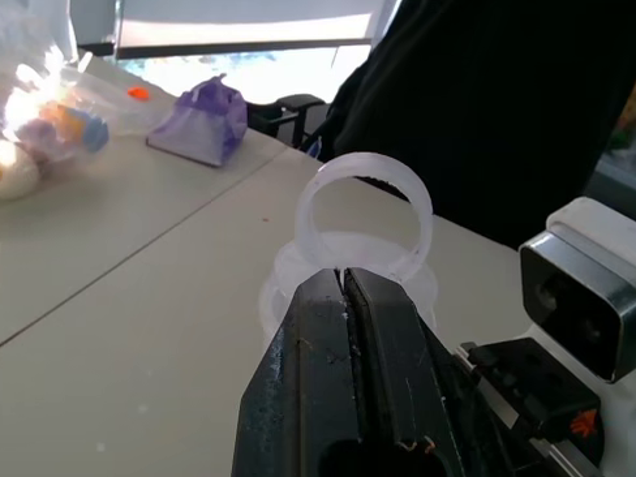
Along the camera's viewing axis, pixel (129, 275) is 41.6 centimeters out.
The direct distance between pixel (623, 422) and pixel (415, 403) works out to 14.9 centimeters.
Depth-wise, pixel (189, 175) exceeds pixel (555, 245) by 41.5 centimeters.
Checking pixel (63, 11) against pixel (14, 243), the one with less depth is pixel (14, 243).
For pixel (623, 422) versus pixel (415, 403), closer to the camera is pixel (415, 403).
